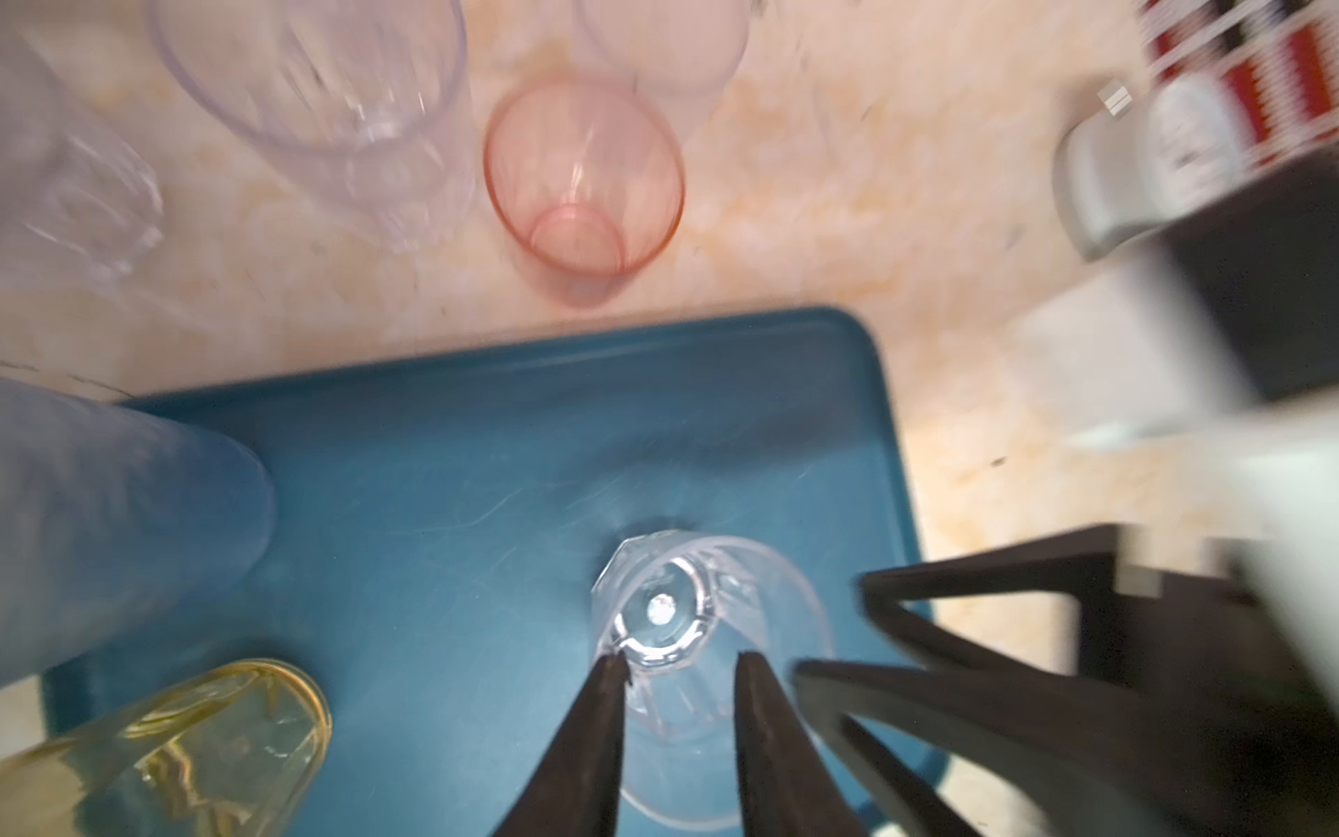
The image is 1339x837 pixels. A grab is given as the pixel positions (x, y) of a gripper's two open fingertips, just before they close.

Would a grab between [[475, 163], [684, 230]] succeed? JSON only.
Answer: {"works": true}

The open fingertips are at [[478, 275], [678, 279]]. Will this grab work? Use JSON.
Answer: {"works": true}

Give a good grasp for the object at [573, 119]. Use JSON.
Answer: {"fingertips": [[474, 165], [684, 232]]}

